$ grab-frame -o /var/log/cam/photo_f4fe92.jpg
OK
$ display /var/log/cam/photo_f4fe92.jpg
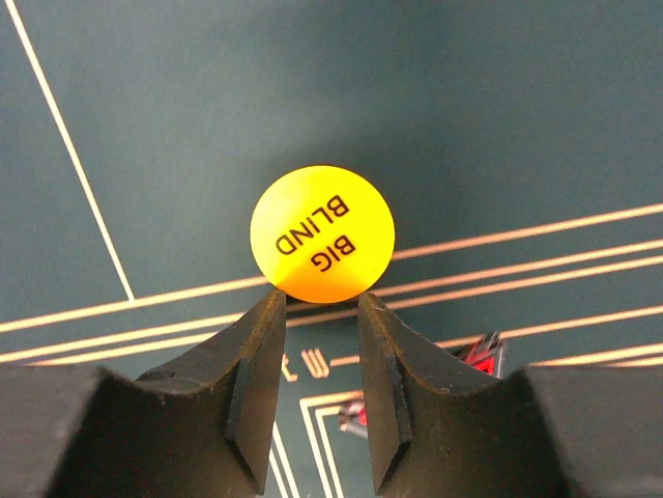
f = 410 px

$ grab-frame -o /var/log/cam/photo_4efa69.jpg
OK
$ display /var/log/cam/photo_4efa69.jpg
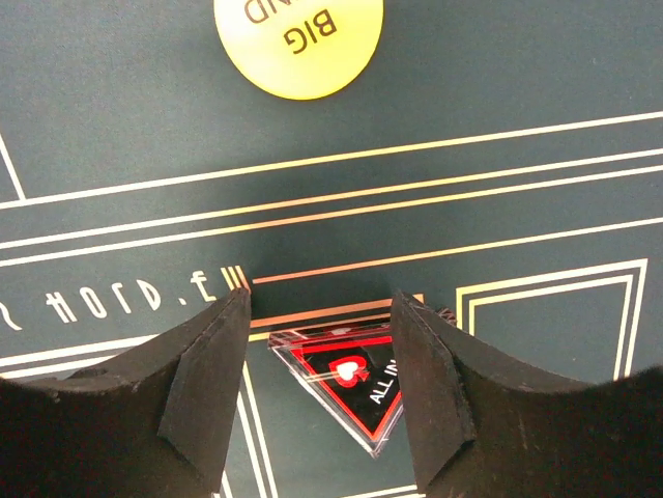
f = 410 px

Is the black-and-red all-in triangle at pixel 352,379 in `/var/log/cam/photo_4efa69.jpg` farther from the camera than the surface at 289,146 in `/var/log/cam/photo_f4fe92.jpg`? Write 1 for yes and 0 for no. 1
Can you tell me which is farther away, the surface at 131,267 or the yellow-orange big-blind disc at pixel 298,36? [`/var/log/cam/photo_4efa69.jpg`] the surface at 131,267
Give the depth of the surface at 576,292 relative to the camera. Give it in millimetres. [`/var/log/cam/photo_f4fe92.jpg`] 146 millimetres
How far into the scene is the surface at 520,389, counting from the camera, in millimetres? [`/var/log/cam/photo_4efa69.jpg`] 60 millimetres
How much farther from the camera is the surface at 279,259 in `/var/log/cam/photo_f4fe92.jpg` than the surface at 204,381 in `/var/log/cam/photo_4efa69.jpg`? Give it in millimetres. 46 millimetres
